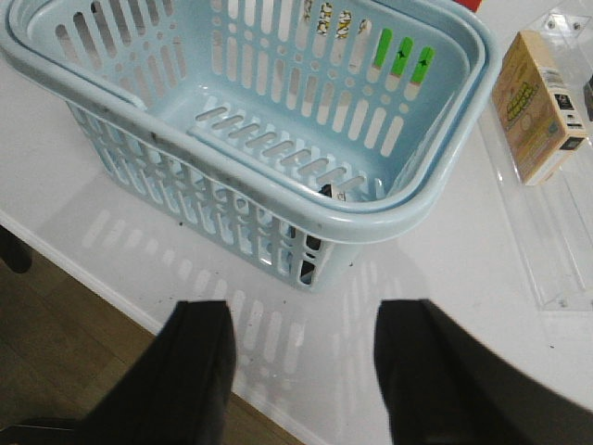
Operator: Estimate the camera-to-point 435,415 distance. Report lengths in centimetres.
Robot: 7.6 centimeters.
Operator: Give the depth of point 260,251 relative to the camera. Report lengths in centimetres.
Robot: 38.0 centimeters.
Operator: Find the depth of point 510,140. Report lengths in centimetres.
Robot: 52.2 centimeters.
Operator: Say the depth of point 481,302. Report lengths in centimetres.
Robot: 42.5 centimeters.
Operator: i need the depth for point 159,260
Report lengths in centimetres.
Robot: 41.6 centimeters.
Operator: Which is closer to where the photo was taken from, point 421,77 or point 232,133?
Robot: Point 421,77.
